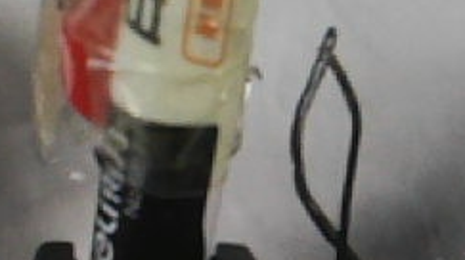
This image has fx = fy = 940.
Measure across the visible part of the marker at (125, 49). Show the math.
Actual size: about 2.6 cm
Endpoints: (39, 35), (252, 71)
Size in the image = sqrt((252 - 39)^2 + (71 - 35)^2) = 216 px
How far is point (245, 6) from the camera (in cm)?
9.9
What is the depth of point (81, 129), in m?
0.109
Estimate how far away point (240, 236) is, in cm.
16.3
